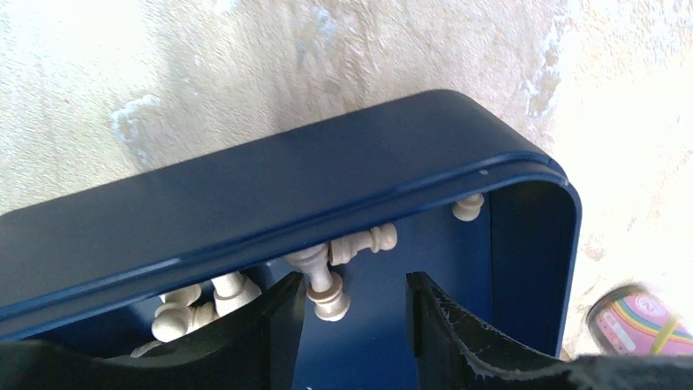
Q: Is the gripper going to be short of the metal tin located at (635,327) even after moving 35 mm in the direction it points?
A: no
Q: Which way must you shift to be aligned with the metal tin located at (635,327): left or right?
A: Looks like right.
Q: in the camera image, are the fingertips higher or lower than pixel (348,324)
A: The fingertips are higher in the camera image.
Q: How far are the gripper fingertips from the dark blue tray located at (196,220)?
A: roughly 7.0 cm
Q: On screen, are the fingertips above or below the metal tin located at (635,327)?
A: In the frame, the fingertips are above the metal tin located at (635,327).
